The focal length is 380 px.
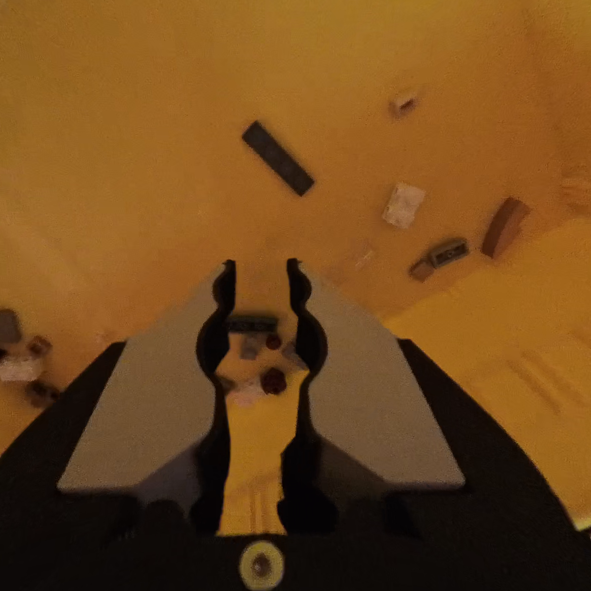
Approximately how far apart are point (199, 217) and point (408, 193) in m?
0.085

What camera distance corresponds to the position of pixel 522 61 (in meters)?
0.148

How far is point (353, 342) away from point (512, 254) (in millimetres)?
124

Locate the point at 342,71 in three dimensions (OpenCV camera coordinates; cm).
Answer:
(1.6, -8.1, 14.1)

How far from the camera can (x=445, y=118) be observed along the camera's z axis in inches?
6.03

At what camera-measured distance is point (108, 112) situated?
136mm

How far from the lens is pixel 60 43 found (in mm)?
125

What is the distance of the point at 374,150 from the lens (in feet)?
0.509

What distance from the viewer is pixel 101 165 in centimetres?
14.3

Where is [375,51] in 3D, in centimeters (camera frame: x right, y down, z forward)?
(2.7, -8.7, 13.9)

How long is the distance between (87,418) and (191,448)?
2.3 centimetres

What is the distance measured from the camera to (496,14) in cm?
13.9

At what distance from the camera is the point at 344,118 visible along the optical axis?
14.8cm

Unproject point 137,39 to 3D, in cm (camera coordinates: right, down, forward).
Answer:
(-5.4, -8.7, 12.7)

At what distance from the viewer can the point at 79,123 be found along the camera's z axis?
0.447 ft

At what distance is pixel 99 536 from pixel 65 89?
0.470ft
